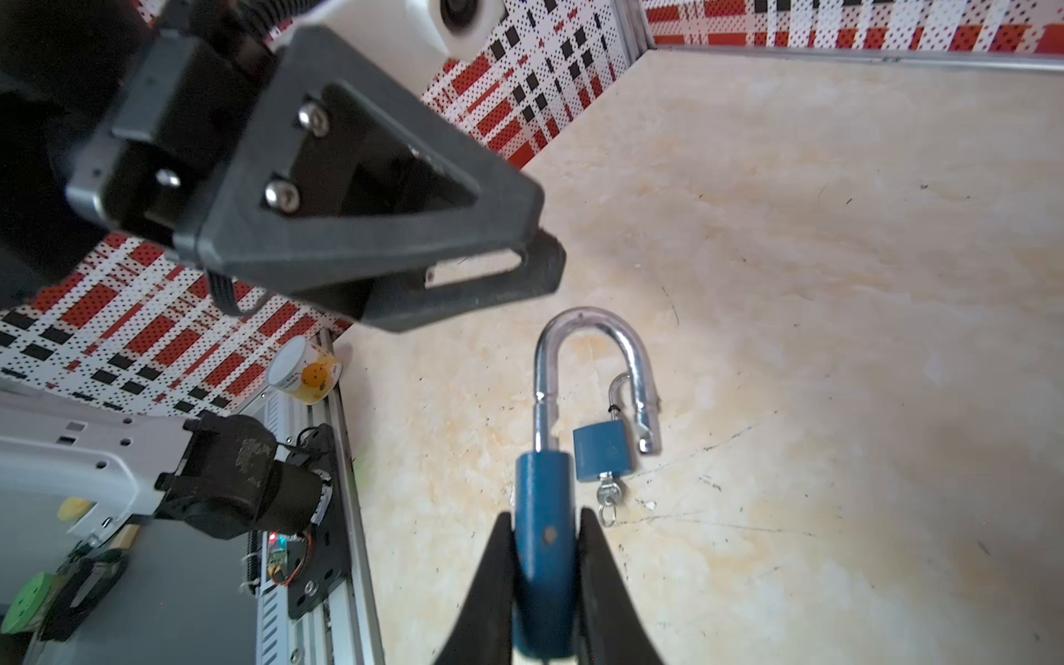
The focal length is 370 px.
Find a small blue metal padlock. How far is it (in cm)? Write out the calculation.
Pixel: (600, 441)
Edges: (574, 450), (629, 448)
Apparent size = sqrt((629 - 574)^2 + (450 - 448)^2) = 55 px
True size ≈ 4.4 cm
Depth = focal length * true size / apparent size = 370 * 4.4 / 55 = 29.6 cm
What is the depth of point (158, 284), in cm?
51.6
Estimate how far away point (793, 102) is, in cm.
41.8
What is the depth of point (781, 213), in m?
0.35
